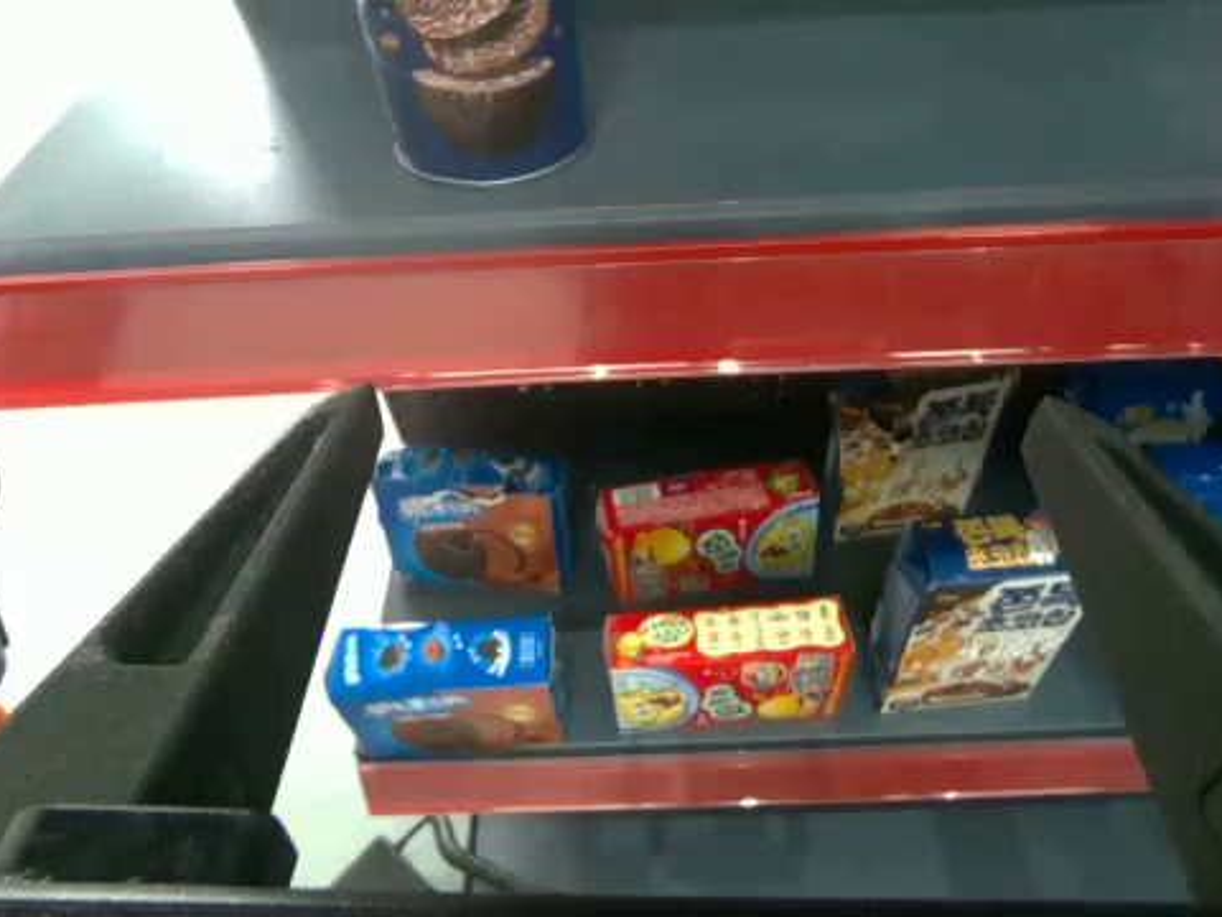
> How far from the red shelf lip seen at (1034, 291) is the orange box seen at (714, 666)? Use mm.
Approximately 322 mm.
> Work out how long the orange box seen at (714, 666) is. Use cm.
Approximately 15.0 cm.
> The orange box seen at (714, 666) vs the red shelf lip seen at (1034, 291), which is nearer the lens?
The red shelf lip.
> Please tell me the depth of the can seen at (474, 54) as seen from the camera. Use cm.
Approximately 22.8 cm.
